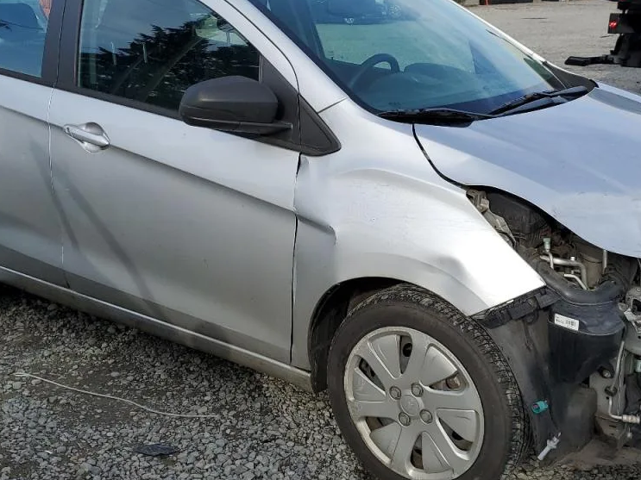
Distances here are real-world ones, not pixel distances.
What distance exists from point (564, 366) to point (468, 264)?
42 cm

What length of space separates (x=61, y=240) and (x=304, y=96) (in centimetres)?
141

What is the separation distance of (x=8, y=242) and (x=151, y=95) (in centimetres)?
115

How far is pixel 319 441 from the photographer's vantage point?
354 cm

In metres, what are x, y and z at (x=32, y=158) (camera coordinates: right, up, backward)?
(-1.24, 0.35, -3.98)

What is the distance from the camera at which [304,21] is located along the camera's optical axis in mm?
3473

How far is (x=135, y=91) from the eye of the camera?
3.68 m

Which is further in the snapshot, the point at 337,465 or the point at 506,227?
the point at 337,465

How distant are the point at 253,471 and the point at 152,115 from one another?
4.60 ft

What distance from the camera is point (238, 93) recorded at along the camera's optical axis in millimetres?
3139

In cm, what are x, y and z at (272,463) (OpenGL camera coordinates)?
(-18, -82, -340)

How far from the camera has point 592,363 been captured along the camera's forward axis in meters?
2.71

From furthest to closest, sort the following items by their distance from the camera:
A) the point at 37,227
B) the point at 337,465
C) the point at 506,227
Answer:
the point at 37,227, the point at 337,465, the point at 506,227

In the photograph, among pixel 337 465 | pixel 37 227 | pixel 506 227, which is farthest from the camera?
pixel 37 227

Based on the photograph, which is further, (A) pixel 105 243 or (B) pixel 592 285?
(A) pixel 105 243

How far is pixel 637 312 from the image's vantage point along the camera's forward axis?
280 cm

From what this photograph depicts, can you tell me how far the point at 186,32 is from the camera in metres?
3.59

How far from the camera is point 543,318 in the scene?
2.79 m

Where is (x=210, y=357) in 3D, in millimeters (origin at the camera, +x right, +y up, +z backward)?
(-508, -539, -4255)

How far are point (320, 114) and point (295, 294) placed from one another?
635mm

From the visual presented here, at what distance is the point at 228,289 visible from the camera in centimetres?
344

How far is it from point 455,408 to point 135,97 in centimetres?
177

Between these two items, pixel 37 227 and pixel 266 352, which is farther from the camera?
pixel 37 227
